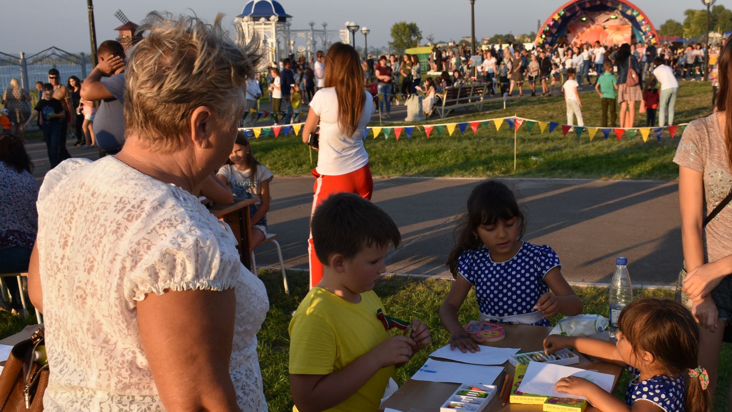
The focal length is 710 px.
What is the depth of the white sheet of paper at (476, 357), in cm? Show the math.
Edge pixels: (431, 353), (512, 356)
True size: about 35.4 cm
Size in pixels = sqrt((512 - 431)^2 + (356 - 353)^2) = 81 px
Distance = focal length * true size / size in pixels = 710 * 35.4 / 81 = 310.3 cm
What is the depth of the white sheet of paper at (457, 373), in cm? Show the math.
Edge pixels: (418, 370), (498, 376)
True size: about 32.6 cm
Size in pixels = sqrt((498 - 418)^2 + (376 - 370)^2) = 80 px
Distance = focal length * true size / size in pixels = 710 * 32.6 / 80 = 289.3 cm
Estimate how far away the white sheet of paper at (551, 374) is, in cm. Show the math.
Edge pixels: (524, 376), (612, 388)
True size: about 34.5 cm
Size in pixels = sqrt((612 - 524)^2 + (388 - 376)^2) = 89 px
Distance = focal length * true size / size in pixels = 710 * 34.5 / 89 = 275.2 cm
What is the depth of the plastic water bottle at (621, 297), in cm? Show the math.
Edge pixels: (616, 257), (616, 331)
True size: about 37.0 cm
Size in pixels = 331 - 257 = 74 px
Distance = focal length * true size / size in pixels = 710 * 37.0 / 74 = 355.0 cm
